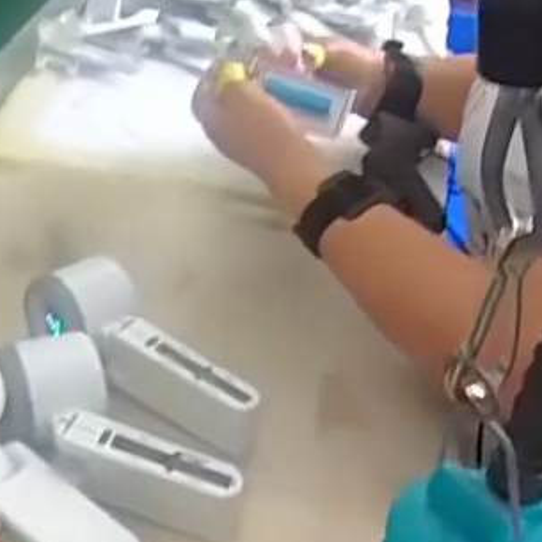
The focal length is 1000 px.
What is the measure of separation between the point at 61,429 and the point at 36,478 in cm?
2.8

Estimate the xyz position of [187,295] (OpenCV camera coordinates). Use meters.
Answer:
(-0.061, 0.018, 0.736)

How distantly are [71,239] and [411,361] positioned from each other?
273mm

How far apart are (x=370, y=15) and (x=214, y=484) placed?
793mm

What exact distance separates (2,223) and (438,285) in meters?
0.327

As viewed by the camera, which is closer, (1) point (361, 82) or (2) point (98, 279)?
(2) point (98, 279)

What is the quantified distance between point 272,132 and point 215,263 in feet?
0.388

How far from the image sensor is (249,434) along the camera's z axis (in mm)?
570

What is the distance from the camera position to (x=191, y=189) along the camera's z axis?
77.8 centimetres

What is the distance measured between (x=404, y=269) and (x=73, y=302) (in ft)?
0.670

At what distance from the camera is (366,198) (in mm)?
619

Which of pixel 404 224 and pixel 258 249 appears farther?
pixel 258 249

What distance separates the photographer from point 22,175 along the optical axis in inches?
30.93

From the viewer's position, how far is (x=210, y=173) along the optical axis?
0.791m

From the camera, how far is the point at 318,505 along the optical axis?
1.762 ft

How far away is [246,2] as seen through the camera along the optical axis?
105.2cm

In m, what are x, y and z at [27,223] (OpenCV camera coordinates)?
(-0.181, -0.036, 0.747)

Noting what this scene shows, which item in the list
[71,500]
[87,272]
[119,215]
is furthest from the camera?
[119,215]

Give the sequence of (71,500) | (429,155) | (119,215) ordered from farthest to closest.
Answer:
1. (429,155)
2. (119,215)
3. (71,500)

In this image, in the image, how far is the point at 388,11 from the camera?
1190mm

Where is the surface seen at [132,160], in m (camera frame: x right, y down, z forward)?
(-0.112, -0.090, 0.811)

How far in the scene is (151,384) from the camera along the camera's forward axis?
1.910 feet

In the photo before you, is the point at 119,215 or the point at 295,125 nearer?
the point at 295,125
